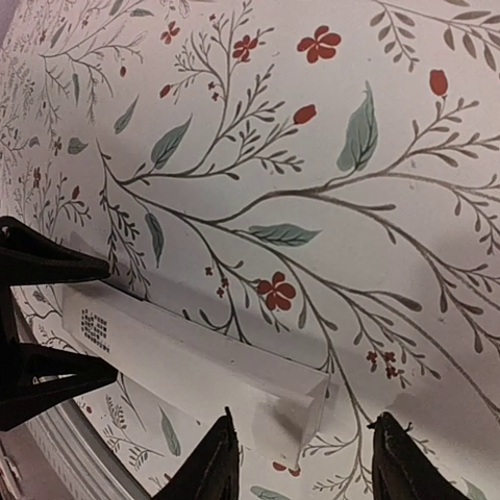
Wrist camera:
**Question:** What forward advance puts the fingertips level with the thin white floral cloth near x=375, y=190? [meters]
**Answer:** 0.05

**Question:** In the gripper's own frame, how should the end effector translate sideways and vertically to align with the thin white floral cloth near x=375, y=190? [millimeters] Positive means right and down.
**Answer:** +24, -56

